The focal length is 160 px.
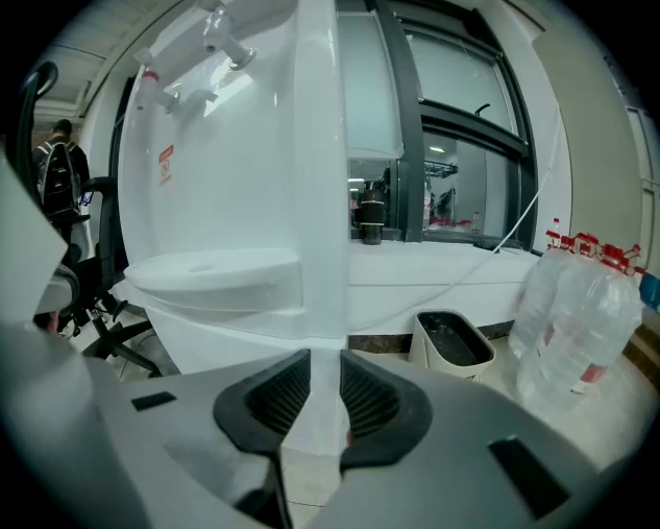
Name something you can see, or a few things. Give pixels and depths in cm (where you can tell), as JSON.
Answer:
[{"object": "bottles", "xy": [579, 321]}, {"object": "bin", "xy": [454, 341], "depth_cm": 37.8}]

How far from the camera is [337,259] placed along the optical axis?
0.315 ft

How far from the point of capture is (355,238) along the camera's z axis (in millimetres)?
671

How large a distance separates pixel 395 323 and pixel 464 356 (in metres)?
0.233

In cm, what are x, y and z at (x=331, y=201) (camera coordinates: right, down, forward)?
(0.1, -3.7, 8.9)

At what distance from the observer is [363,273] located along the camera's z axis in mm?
457

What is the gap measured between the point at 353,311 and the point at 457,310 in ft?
1.229

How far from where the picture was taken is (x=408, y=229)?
25.15 inches

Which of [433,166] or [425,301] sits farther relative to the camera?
[433,166]

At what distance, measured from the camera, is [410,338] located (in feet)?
1.608

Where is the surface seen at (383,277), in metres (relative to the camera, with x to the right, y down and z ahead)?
(0.158, 0.037, 0.452)

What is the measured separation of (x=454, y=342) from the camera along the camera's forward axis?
1.231 ft

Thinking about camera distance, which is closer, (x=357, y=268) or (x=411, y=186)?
(x=357, y=268)

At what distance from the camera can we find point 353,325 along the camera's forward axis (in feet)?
1.627

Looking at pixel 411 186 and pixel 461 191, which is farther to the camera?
pixel 461 191

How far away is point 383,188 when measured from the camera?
2.365 feet

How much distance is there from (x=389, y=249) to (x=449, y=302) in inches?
10.95

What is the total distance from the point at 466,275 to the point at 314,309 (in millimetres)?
569
